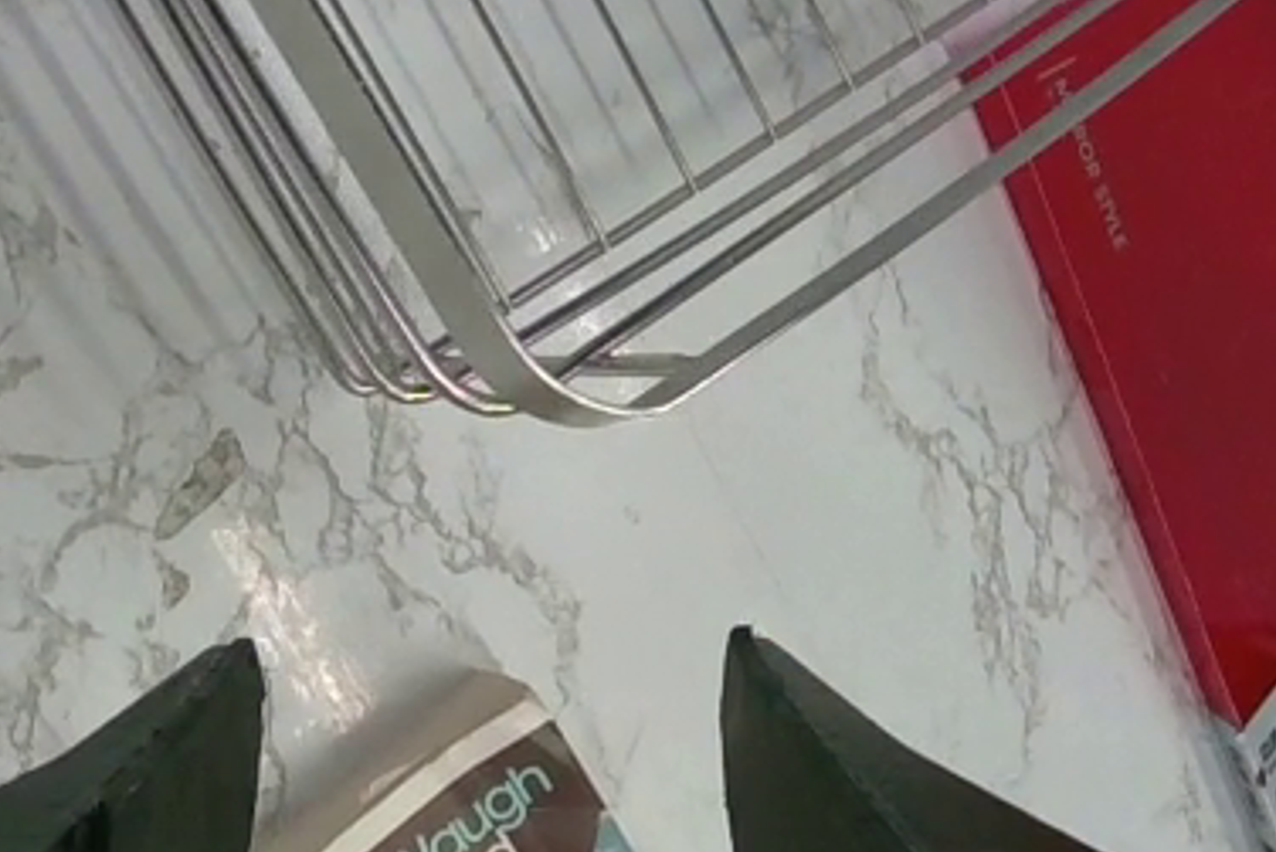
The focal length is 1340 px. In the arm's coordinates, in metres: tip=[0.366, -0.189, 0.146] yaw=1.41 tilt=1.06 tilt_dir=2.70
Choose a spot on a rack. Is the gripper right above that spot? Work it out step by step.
Rack: at (575, 18)
Going straight down, the gripper lands at: (194, 666)
Offset right in the image ≈ 0.089 m
Offset up in the image ≈ 0.157 m
Image right, in the arm's axes = (cos(yaw), sin(yaw)) = (cos(1.41), sin(1.41)) = (0.160, 0.987)
Image up, in the arm's axes = (-sin(yaw), cos(yaw)) = (-0.987, 0.160)
Move = offset right · image right + offset up · image up = 0.089 · (0.160, 0.987) + 0.157 · (-0.987, 0.160) = (-0.141, 0.113) m
Goal = tip + move = (0.366, -0.189) + (-0.141, 0.113) = (0.225, -0.076) m
Length of the move = √((-0.141)² + 0.113²) = 0.181 m
Lined up (within 0.02 m)? 0.181 ≥ 0.02, so no
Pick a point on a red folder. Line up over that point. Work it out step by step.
Red folder: at (1247, 232)
Going straight down, the gripper lands at: (194, 666)
Offset right in the image ≈ 0.343 m
Offset up in the image ≈ 0.140 m
Image right, in the arm's axes = (cos(yaw), sin(yaw)) = (cos(1.41), sin(1.41)) = (0.160, 0.987)
Image up, in the arm's axes = (-sin(yaw), cos(yaw)) = (-0.987, 0.160)
Move = offset right · image right + offset up · image up = 0.343 · (0.160, 0.987) + 0.140 · (-0.987, 0.160) = (-0.083, 0.361) m
Goal = tip + move = (0.366, -0.189) + (-0.083, 0.361) = (0.283, 0.172) m
Length of the move = √((-0.083)² + 0.361²) = 0.370 m
Already lined up (within 0.02 m)? 0.370 ≥ 0.02, so no
